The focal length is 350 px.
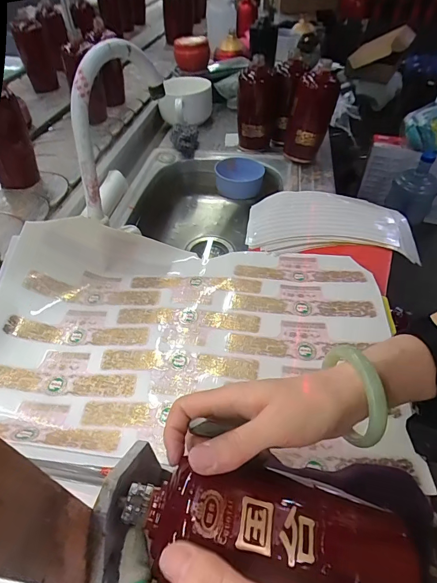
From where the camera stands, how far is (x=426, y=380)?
0.30 meters

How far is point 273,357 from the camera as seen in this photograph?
16.76 inches

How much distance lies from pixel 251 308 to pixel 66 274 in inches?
10.70

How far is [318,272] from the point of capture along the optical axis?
1.736ft

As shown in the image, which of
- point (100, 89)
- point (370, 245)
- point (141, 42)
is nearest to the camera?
point (370, 245)

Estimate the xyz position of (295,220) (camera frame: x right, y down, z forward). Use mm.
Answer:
(147, -137, 675)

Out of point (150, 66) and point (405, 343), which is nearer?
point (405, 343)

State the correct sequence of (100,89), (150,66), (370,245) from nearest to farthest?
1. (150,66)
2. (370,245)
3. (100,89)

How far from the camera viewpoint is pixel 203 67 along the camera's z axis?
3.434ft

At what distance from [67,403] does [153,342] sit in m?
0.12

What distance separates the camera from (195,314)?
1.557ft

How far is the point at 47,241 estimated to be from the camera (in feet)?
1.58

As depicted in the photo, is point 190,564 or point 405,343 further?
point 405,343

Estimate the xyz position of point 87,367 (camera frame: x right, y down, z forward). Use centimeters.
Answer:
(-16.0, 9.3, 43.0)

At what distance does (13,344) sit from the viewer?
1.473 ft

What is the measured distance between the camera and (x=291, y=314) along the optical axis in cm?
46.7

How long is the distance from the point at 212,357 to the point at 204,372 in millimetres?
21

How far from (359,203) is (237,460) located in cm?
58.9

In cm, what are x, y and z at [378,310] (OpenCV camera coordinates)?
(21.5, 2.5, 47.1)

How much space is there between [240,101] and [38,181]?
0.48 metres

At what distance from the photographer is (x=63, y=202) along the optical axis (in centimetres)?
67.0

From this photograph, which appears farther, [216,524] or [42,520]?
[216,524]
